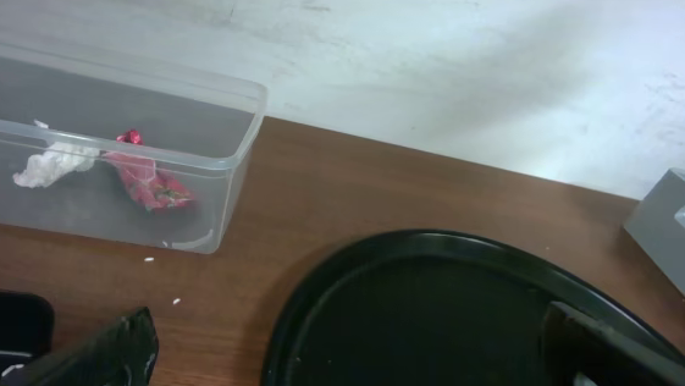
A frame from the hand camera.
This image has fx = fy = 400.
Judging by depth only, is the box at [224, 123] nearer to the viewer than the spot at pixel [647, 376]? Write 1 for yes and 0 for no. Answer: 0
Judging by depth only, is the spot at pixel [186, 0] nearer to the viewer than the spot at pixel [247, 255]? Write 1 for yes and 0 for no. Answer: 0
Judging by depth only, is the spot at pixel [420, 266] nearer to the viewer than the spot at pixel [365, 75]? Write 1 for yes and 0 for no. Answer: 1
